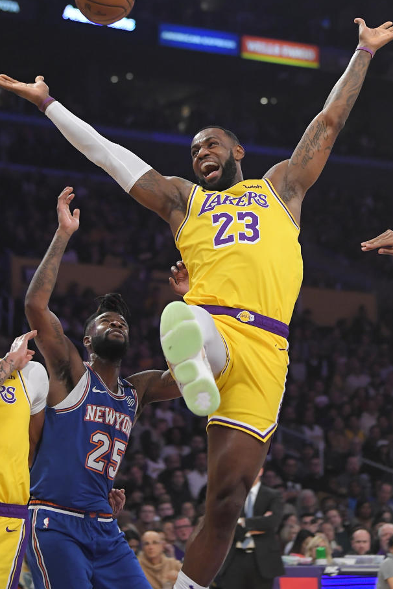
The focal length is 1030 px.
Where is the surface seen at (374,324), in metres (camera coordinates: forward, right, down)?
(24.02, 4.17, 0.72)

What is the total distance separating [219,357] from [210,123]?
934 inches

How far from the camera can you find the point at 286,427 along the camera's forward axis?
771 inches

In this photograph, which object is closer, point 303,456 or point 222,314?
point 222,314

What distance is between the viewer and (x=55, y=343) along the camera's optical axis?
5.55m

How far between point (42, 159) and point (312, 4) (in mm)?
9792

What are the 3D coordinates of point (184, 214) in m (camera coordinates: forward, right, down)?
(5.00, -0.06, -0.39)

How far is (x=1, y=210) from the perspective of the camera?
22.2m

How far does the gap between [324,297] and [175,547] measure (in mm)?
13315

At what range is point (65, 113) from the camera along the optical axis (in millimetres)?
5199

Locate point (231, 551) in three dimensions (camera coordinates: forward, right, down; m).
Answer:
(10.53, 0.36, 2.64)

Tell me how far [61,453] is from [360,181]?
24.8m

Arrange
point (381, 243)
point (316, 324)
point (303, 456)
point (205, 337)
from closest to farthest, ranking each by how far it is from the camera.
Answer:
point (205, 337) < point (381, 243) < point (303, 456) < point (316, 324)

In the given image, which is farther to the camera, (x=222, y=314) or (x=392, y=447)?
(x=392, y=447)

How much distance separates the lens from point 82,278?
21353mm

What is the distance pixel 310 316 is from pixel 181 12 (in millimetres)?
9659

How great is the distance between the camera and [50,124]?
85.5 feet

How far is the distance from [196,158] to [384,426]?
15198 millimetres

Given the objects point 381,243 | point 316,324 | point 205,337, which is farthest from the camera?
point 316,324

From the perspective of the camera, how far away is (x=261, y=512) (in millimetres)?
10913

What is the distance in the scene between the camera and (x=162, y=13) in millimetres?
27217

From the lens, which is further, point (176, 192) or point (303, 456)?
point (303, 456)

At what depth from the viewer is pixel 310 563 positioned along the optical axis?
1182 centimetres
